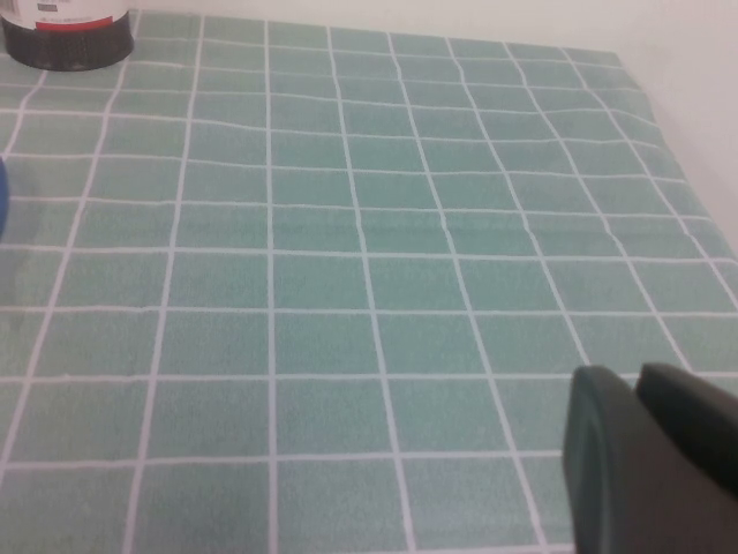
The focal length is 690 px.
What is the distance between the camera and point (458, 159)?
437 mm

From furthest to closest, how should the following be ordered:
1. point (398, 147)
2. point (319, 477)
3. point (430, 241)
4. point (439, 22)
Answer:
1. point (439, 22)
2. point (398, 147)
3. point (430, 241)
4. point (319, 477)

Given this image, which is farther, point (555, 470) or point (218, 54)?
point (218, 54)

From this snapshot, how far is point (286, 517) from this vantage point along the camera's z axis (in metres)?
0.249

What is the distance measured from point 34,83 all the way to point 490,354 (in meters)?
0.324

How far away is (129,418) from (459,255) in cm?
18.6

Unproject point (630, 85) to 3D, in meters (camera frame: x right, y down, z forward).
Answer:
(0.213, -0.156, 0.549)

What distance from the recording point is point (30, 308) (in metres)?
0.302

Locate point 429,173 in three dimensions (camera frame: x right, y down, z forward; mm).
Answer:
(43, -68, 422)

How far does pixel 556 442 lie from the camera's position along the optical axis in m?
0.290

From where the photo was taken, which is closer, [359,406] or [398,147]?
[359,406]

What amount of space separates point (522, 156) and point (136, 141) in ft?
0.784

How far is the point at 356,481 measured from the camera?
264 millimetres

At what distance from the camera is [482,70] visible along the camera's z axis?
0.531 m

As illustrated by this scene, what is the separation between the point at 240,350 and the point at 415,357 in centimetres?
7.8

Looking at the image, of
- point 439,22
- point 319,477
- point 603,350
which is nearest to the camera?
point 319,477

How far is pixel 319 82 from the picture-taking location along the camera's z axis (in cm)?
48.5

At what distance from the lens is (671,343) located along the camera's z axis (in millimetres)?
343

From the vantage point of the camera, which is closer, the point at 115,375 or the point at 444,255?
the point at 115,375

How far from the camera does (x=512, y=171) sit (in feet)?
1.429

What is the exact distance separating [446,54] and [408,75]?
0.054 metres

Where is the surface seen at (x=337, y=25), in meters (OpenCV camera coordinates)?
(-0.017, -0.205, 0.554)
